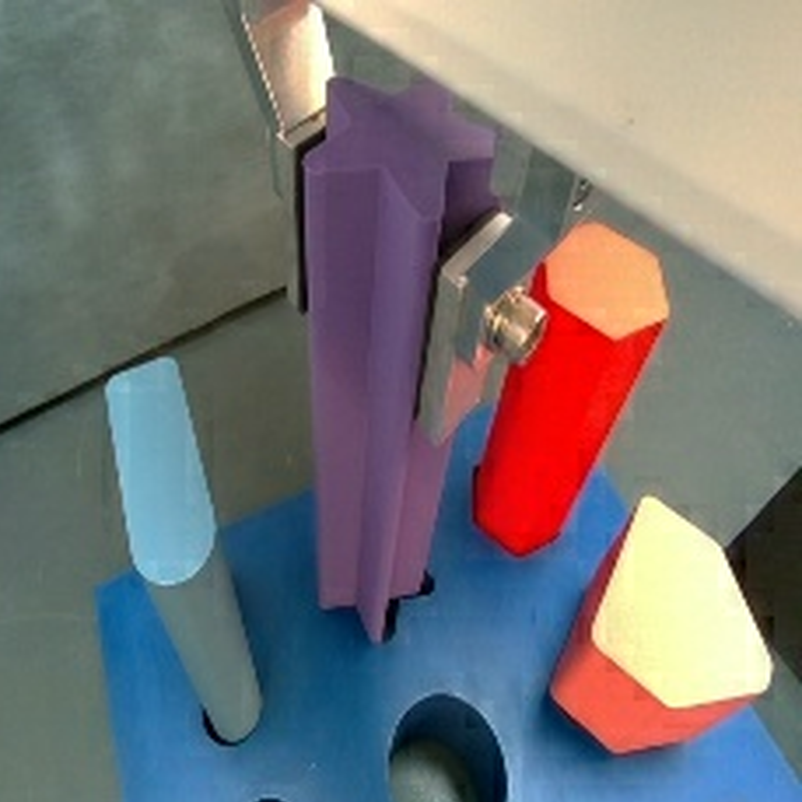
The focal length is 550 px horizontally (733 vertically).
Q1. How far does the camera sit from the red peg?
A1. 0.184 meters

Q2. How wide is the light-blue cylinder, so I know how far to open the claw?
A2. 0.020 meters

